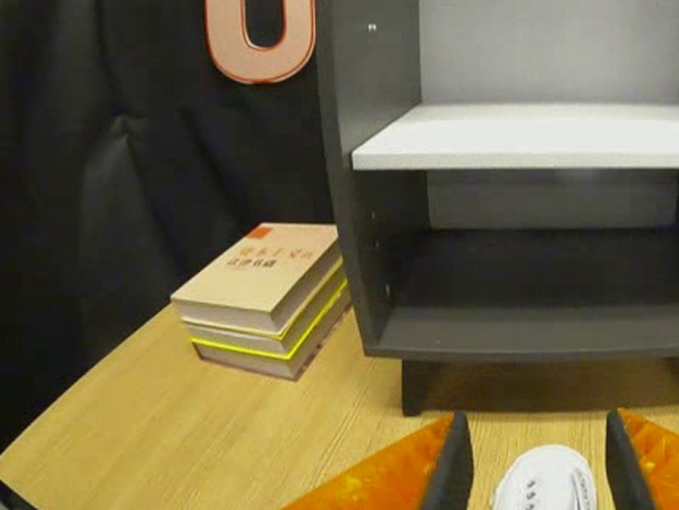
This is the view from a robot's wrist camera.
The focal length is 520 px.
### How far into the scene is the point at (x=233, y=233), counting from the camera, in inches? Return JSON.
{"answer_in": 42.0}

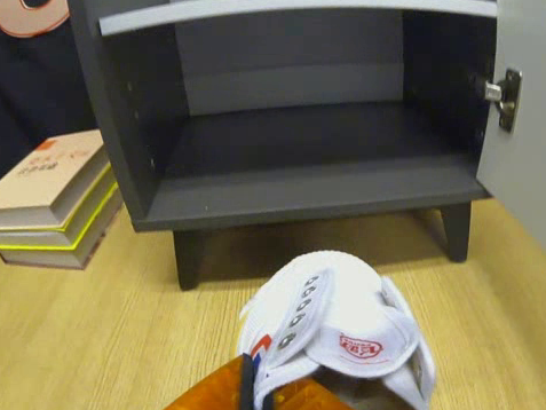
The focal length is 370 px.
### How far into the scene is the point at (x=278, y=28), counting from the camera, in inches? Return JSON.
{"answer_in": 18.5}

